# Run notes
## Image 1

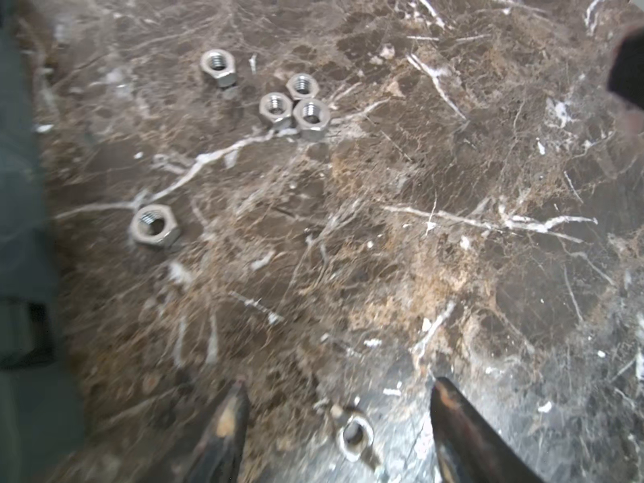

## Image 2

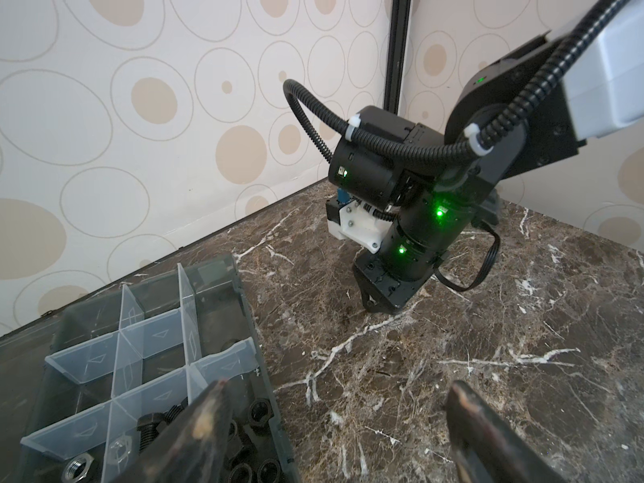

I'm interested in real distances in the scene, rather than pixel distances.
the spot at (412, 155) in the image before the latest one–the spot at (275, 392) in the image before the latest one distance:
0.17m
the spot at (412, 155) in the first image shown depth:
0.20m
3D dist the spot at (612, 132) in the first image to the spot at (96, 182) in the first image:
0.40m
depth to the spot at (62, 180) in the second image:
0.38m
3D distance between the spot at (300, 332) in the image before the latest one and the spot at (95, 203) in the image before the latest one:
0.14m
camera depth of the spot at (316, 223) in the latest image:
0.52m
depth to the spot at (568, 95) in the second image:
0.13m
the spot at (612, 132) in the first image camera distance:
0.23m
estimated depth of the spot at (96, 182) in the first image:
0.17m
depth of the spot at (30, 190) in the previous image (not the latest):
0.15m
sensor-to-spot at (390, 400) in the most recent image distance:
0.29m
